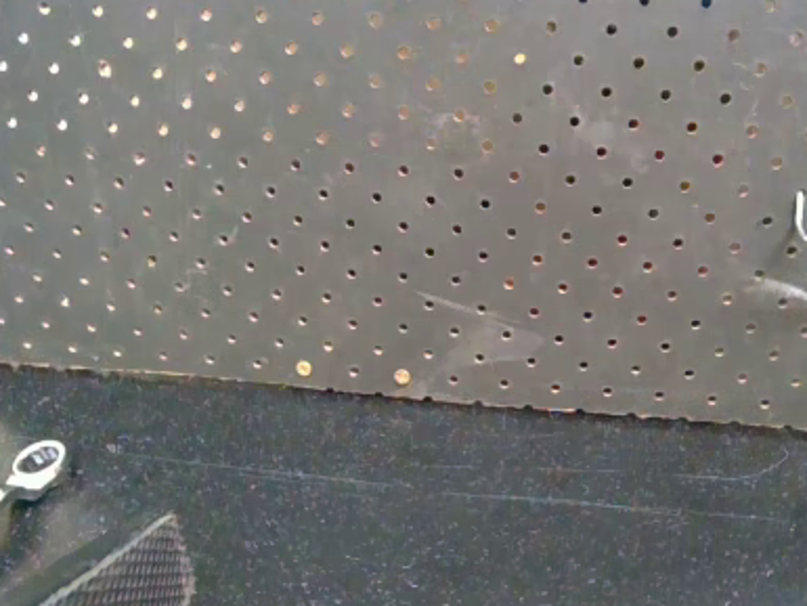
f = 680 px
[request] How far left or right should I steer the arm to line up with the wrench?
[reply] 222 millimetres to the left
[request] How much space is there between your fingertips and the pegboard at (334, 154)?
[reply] roughly 260 millimetres
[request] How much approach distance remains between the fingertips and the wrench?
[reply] roughly 160 millimetres
